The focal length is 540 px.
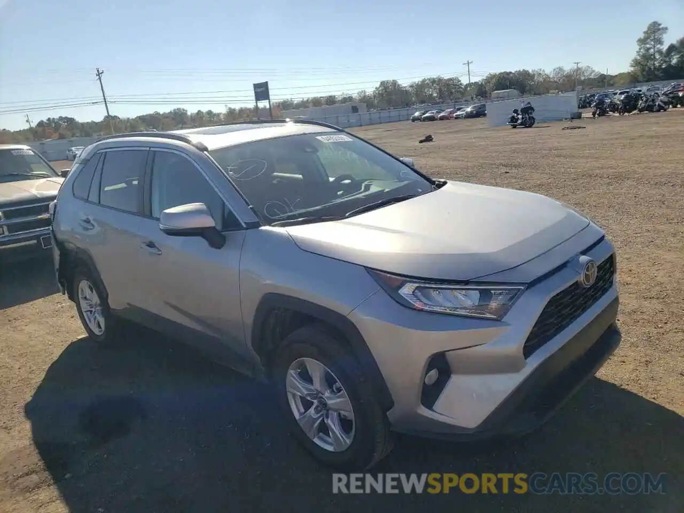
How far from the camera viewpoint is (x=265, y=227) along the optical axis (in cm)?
316

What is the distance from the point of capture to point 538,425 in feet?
8.23

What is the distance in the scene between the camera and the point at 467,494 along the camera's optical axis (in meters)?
2.82

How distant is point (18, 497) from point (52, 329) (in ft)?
9.64

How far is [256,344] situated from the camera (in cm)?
320

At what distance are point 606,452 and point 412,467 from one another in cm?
106

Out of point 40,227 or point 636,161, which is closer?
point 40,227

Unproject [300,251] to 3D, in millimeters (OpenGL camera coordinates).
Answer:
(-221, 27, -2891)

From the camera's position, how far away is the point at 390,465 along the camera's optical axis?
3053 mm

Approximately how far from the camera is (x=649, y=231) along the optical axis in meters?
6.75

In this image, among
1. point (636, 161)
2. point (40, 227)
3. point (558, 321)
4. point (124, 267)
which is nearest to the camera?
point (558, 321)

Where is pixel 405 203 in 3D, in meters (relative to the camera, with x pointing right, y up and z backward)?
(0.41, 0.34, -3.49)

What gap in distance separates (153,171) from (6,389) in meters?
2.27

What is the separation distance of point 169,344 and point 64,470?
1.25 meters

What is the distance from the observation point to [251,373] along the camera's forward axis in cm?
337

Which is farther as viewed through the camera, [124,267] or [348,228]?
[124,267]

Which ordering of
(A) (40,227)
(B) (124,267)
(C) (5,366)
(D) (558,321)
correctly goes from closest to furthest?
(D) (558,321) < (B) (124,267) < (C) (5,366) < (A) (40,227)

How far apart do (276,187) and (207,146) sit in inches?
22.6

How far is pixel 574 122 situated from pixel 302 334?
35.0m

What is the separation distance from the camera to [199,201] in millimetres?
3541

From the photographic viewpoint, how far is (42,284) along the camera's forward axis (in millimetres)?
7484

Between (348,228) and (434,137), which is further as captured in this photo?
(434,137)

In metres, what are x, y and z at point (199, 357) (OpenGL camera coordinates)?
(-1.13, -0.80, -4.29)
